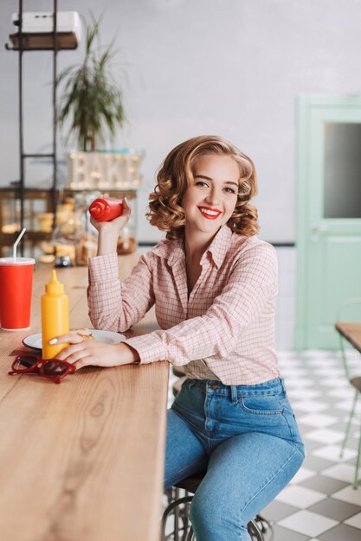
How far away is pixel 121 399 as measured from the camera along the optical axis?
46.3 inches

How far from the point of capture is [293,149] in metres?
5.65

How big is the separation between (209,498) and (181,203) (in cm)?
79

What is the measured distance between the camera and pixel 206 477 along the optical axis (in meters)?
1.43

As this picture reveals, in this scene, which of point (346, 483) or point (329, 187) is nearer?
point (346, 483)

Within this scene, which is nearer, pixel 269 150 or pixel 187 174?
pixel 187 174

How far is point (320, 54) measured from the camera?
5598 millimetres

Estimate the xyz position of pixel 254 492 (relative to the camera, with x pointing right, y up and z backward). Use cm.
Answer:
(16, -48, -143)

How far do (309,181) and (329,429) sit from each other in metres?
2.55

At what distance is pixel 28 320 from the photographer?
1787 millimetres

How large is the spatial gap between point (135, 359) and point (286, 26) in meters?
4.83

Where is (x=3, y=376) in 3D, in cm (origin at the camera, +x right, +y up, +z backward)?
(-36, -21, -133)

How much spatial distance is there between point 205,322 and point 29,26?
10.5 feet

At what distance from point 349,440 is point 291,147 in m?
2.86

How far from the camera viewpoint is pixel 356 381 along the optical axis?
114 inches

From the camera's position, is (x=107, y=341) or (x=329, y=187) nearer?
(x=107, y=341)

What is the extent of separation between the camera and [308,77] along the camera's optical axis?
561 centimetres

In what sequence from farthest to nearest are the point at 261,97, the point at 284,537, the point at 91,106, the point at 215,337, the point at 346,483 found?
the point at 261,97
the point at 91,106
the point at 346,483
the point at 284,537
the point at 215,337

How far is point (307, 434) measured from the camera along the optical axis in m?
3.69

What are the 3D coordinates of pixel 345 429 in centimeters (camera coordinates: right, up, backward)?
(95, -91, -378)

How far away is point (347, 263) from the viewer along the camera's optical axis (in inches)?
225

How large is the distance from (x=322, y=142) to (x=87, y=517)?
17.4 feet

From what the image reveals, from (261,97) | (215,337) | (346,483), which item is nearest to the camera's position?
(215,337)
